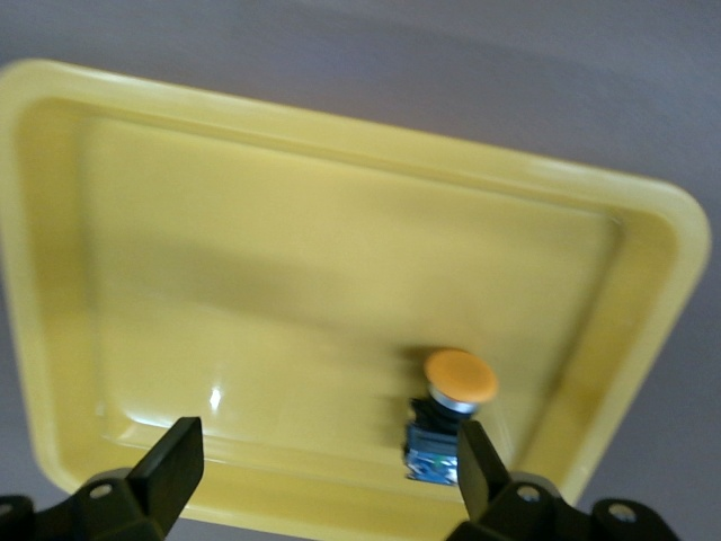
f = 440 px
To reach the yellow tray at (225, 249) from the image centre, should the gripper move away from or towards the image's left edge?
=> Towards.
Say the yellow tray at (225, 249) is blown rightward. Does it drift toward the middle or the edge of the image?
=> The middle.
